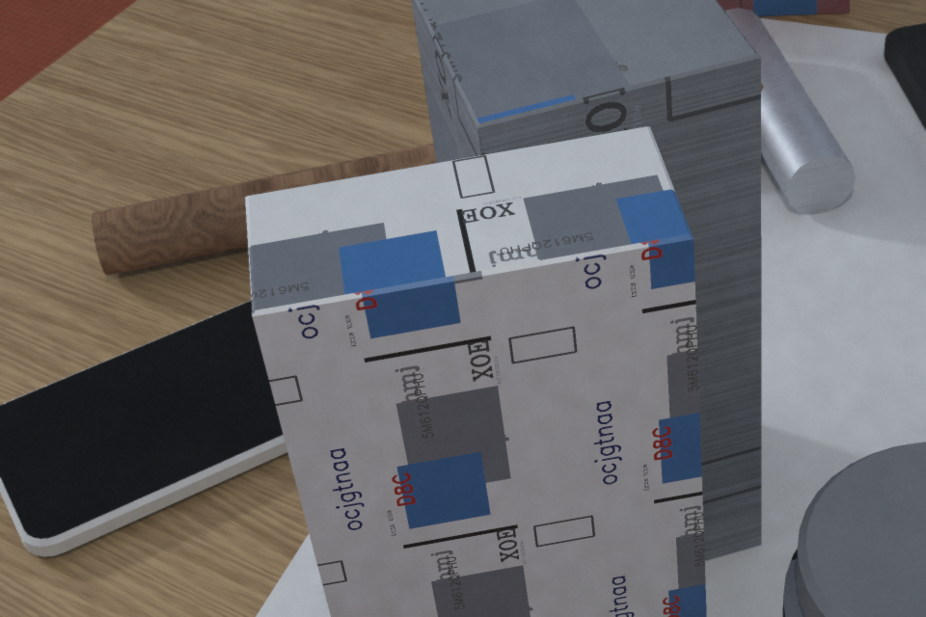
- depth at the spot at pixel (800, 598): 399mm
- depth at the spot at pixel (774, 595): 512mm
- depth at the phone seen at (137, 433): 585mm
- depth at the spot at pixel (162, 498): 564mm
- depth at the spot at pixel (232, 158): 720mm
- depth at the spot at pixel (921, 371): 576mm
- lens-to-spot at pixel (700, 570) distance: 408mm
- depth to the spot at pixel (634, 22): 428mm
